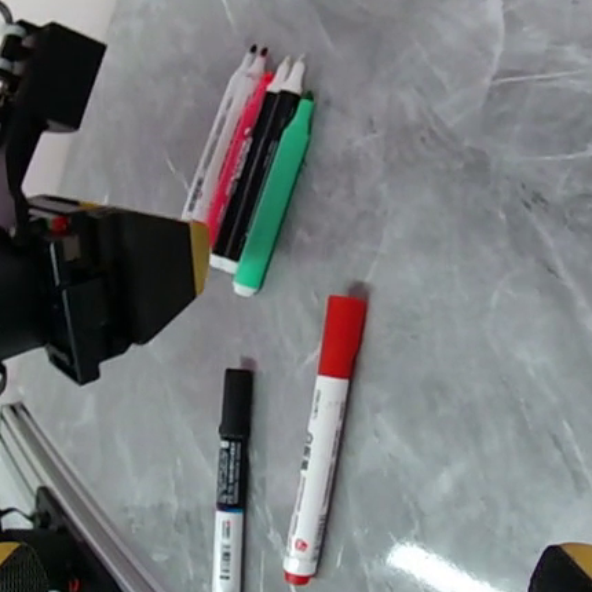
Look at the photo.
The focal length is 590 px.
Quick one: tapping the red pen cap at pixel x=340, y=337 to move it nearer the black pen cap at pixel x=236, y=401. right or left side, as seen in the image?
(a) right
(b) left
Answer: a
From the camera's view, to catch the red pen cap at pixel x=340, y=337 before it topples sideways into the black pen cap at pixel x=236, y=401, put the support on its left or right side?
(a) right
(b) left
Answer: b
